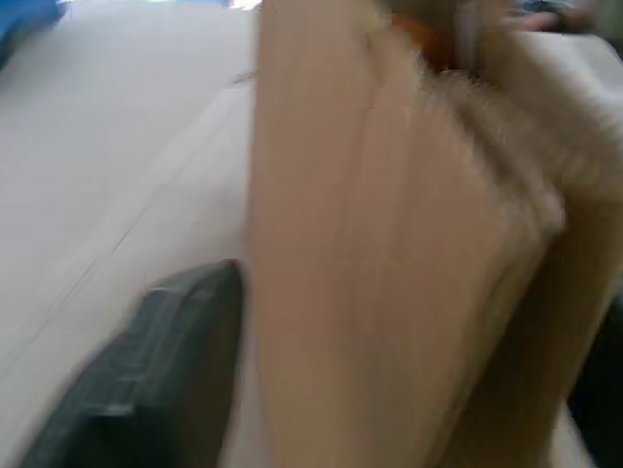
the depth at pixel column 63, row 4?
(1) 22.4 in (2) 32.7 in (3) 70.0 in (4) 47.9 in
1
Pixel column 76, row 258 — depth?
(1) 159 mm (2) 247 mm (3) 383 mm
2
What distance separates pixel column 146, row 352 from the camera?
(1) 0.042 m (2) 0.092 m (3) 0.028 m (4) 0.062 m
4
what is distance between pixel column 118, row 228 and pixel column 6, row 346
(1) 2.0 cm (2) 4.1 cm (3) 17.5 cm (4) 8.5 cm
4
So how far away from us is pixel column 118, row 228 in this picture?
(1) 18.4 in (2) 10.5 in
2
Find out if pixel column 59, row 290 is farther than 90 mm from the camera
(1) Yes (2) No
1
